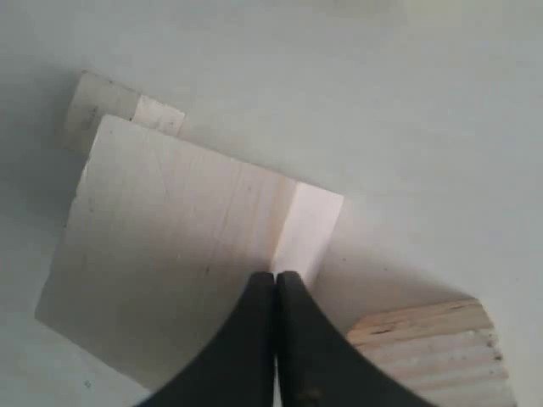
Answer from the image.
From where the picture was taken, the large pale wood cube seen at (182, 253) is about 139 mm away.
A straight line from the large pale wood cube seen at (182, 253) to the surface at (470, 115) would be 136 mm long.
The medium pale wood cube seen at (440, 357) and the surface at (204, 86) are 173 mm apart.
The segment joining the surface at (518, 243) and the surface at (278, 122) has a length of 121 mm.
From the look of it, the surface at (204, 86) is 232 mm from the camera.
From where the picture was taken, the medium pale wood cube seen at (440, 357) is about 137 mm away.
